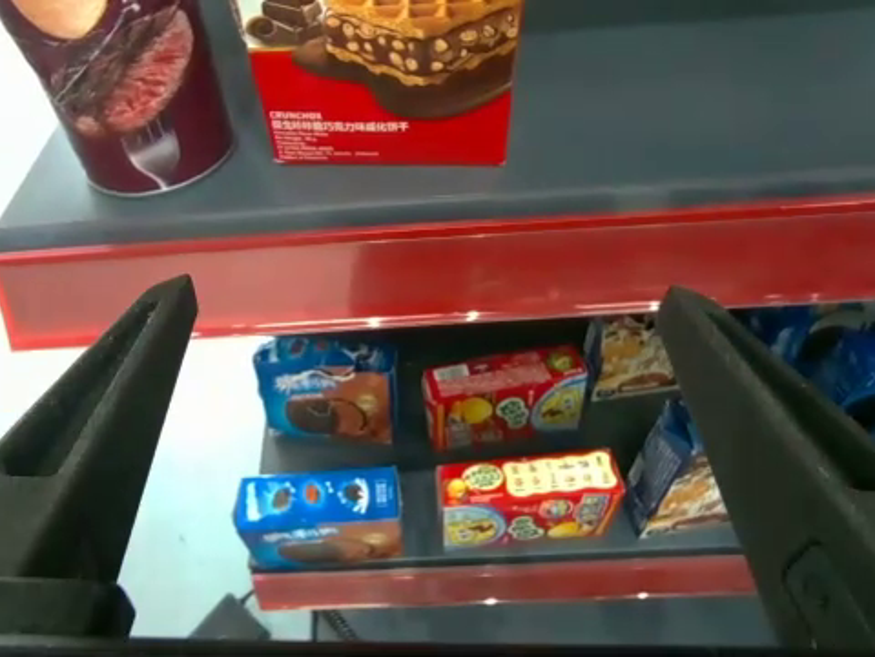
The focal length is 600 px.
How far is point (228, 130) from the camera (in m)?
0.24
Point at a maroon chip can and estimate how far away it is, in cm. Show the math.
Pixel: (133, 92)
Edge pixels: (51, 102), (209, 61)
Size in pixels = sqrt((209 - 51)^2 + (102 - 61)^2) = 163 px
True size ≈ 5.8 cm
Distance from the camera = focal length * true size / size in pixels = 600 * 5.8 / 163 = 21.3 cm
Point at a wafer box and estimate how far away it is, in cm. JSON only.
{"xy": [380, 73], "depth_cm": 20.3}
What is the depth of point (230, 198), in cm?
22.2
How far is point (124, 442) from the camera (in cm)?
9.3
